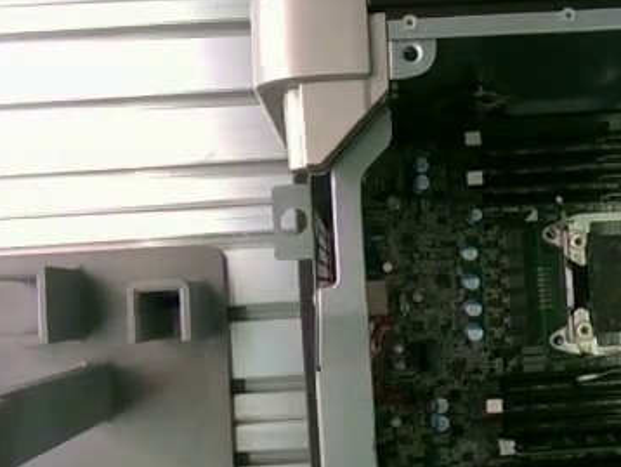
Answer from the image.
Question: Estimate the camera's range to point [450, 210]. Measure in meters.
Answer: 0.358 m

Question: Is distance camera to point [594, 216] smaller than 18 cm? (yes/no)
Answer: no

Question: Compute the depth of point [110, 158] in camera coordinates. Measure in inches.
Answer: 15.5 in

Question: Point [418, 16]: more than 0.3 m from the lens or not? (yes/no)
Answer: no

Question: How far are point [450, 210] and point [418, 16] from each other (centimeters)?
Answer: 15.8 cm

